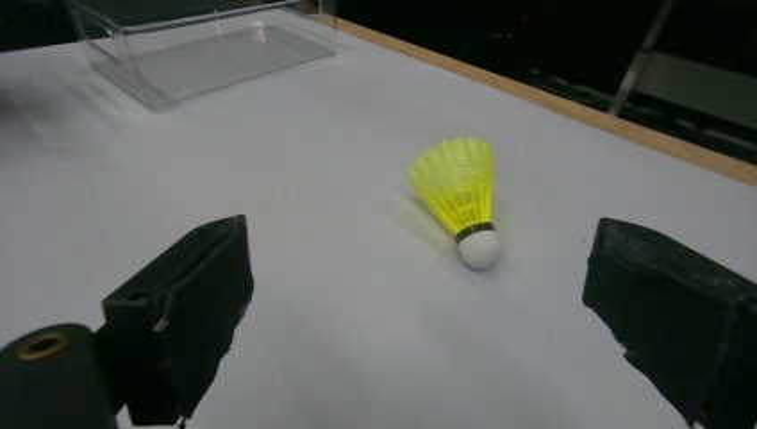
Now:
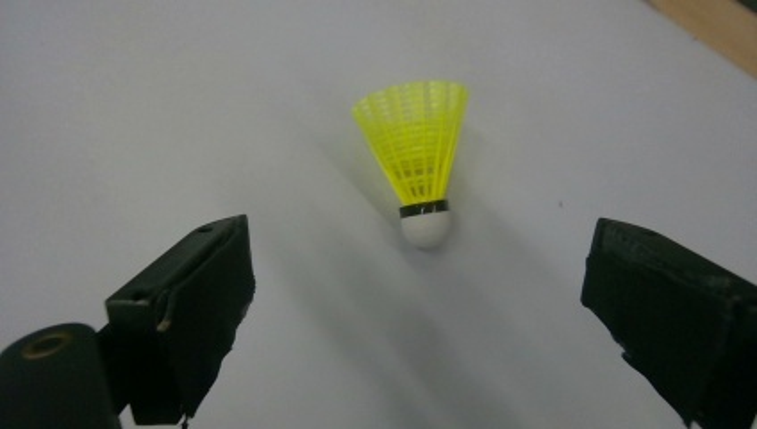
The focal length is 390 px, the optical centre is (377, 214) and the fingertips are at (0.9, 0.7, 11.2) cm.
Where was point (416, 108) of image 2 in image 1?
[461, 155]
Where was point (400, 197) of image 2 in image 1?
[455, 227]
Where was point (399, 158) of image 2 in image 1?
[451, 193]
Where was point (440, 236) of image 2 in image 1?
[489, 255]
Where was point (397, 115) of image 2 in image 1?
[447, 161]
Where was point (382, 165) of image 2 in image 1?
[437, 206]
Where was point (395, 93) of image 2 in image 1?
[444, 146]
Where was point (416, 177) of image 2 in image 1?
[468, 206]
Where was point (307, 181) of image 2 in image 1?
[373, 231]
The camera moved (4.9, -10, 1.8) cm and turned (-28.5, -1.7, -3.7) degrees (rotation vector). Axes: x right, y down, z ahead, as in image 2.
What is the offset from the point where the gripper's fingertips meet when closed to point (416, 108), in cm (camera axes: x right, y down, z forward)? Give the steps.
In image 1: (461, 155)
Lens distortion: small
Corrected for the turn = (461, 155) rotated by (28.5, 1.7, 3.7) degrees = (507, -74)
Disparity in y = -74 - 108 = -182 px
Pixels from centre = -74 - 214 = -288 px
Depth = (focal length * move down - pixels from centre * move ahead) / disparity = (390 * (-10) - (-288) * 1.8) / (-182) = (-3900 - (-518.4)) / (-182) = -3381.6 / (-182) = 18.6 cm
Right of the camera = (x - centre x) * depth / focal length = (416 - 377) * 18.6 / 390 = 1.9 cm
Down from the camera = (y - centre y) * depth / focal length = (108 - 214) * 18.6 / 390 = -5.1 cm
Offset = (right, down, depth) - fingertips = (1.9, -5.1, 18.6) - (0.9, 0.7, 11.2) = (1.0, -5.8, 7.4) cm
Would closing now pinch that exact spot? no
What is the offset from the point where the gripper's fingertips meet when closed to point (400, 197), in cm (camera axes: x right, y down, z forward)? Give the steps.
In image 1: (455, 227)
Lens distortion: small
Corrected for the turn = (455, 227) rotated by (28.5, 1.7, 3.7) degrees = (483, 25)
Disparity in y = 25 - 197 = -172 px
Pixels from centre = 25 - 214 = -189 px
Depth = (focal length * move down - pixels from centre * move ahead) / disparity = (390 * (-10) - (-189) * 1.8) / (-172) = (-3900 - (-340.2)) / (-172) = -3559.8 / (-172) = 20.7 cm
Right of the camera = (x - centre x) * depth / focal length = (400 - 377) * 20.7 / 390 = 1.2 cm
Down from the camera = (y - centre y) * depth / focal length = (197 - 214) * 20.7 / 390 = -0.9 cm
Offset = (right, down, depth) - fingertips = (1.2, -0.9, 20.7) - (0.9, 0.7, 11.2) = (0.3, -1.6, 9.5) cm
Would closing now pinch that exact spot? no
